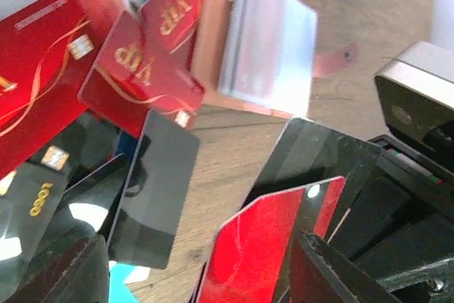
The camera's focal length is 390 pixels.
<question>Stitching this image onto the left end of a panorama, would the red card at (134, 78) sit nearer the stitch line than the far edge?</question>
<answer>no</answer>
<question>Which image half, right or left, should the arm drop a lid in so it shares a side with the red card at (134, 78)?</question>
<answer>left</answer>
